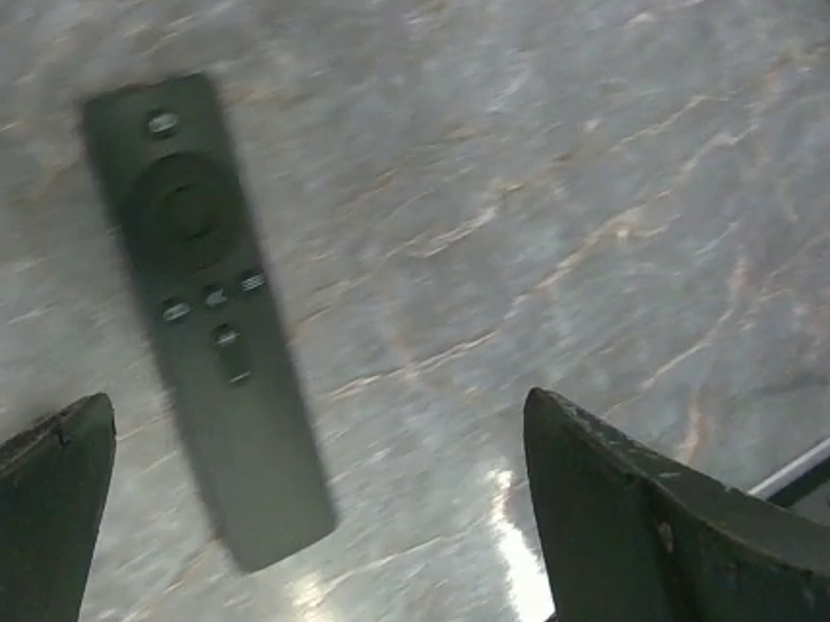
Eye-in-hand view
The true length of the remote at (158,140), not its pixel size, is 5.9 inches.
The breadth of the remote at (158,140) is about 1.4 inches.
